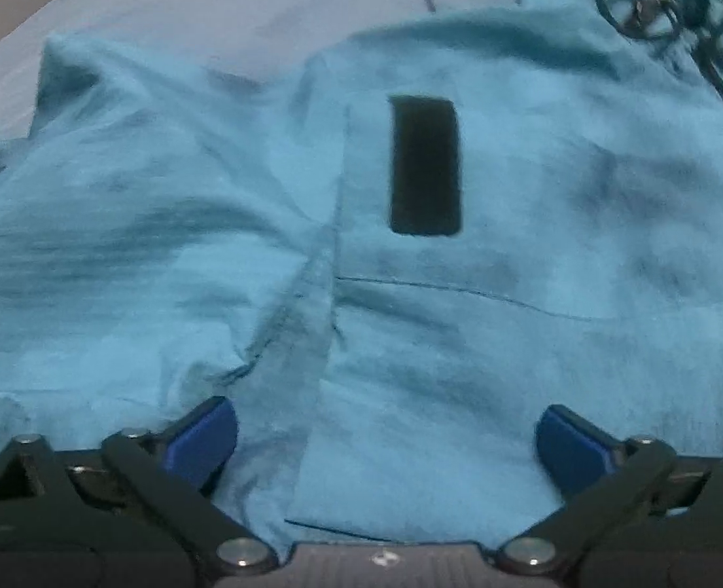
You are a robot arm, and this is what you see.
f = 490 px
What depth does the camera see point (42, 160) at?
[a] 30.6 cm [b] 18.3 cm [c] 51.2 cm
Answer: b
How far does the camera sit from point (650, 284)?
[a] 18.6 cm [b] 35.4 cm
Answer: a
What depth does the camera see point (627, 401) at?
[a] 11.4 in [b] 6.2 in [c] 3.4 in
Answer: b
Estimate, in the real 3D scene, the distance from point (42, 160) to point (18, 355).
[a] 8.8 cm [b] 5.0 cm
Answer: a
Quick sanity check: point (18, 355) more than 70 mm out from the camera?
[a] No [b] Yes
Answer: b
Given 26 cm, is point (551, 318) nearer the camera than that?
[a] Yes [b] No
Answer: a
